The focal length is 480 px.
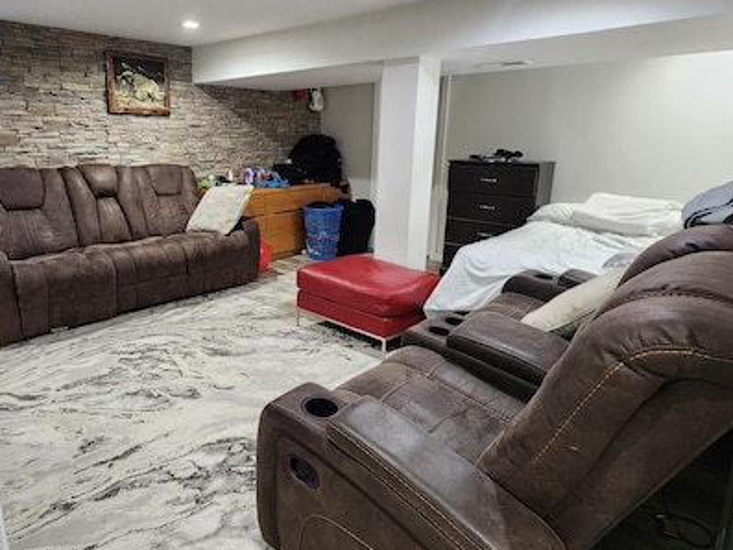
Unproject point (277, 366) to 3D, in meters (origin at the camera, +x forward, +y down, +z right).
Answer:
(2.83, 0.55, -0.56)

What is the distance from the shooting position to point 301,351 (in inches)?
120

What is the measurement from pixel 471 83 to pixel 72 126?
12.9 feet

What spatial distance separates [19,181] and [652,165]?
522 cm

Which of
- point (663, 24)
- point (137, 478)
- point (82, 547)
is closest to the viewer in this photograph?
point (82, 547)

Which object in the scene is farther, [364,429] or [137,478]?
[137,478]

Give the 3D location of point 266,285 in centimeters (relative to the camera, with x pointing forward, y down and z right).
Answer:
(433, 9, -96)

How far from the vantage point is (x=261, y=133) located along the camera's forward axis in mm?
5537

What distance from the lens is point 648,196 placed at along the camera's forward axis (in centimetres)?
464

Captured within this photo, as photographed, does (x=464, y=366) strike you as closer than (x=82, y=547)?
No

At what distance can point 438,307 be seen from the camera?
3.18m

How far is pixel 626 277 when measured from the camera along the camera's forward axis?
177cm

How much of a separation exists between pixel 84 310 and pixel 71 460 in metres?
1.54

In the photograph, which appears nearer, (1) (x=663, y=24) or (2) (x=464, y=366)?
(2) (x=464, y=366)

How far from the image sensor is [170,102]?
4483 mm

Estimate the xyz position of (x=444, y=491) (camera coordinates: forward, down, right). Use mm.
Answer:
(1085, 462, 149)

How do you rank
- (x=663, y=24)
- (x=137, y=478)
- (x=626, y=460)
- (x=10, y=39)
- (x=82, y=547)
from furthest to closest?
(x=10, y=39), (x=663, y=24), (x=137, y=478), (x=82, y=547), (x=626, y=460)

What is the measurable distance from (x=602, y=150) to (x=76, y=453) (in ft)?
15.7

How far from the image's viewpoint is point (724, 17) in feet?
8.50

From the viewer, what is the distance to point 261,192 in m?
4.92

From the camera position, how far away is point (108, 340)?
2949 mm

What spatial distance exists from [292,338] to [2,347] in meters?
1.90

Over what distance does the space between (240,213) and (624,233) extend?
3000 mm
